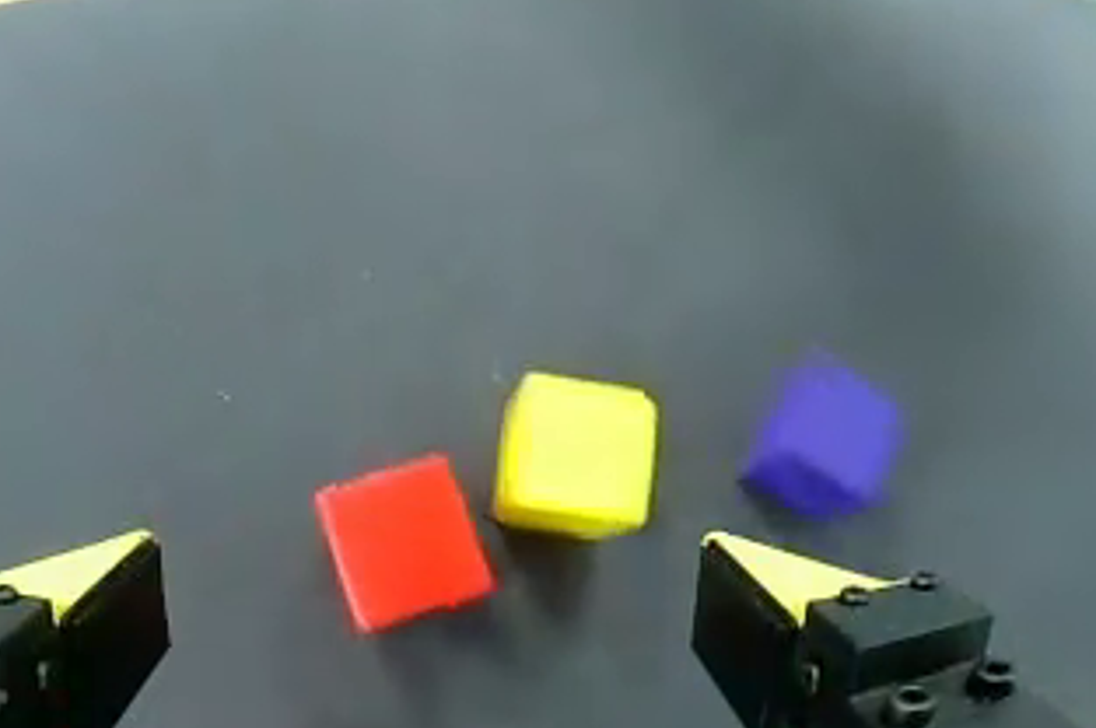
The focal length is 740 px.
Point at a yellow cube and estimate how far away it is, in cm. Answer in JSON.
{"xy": [579, 449], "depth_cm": 16.0}
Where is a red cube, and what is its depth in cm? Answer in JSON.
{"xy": [400, 523], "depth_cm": 15.0}
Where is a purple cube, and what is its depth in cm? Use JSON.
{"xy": [828, 442], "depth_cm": 16.6}
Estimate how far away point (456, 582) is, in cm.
14.5
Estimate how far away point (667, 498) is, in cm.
18.7
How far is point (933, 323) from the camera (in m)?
0.220
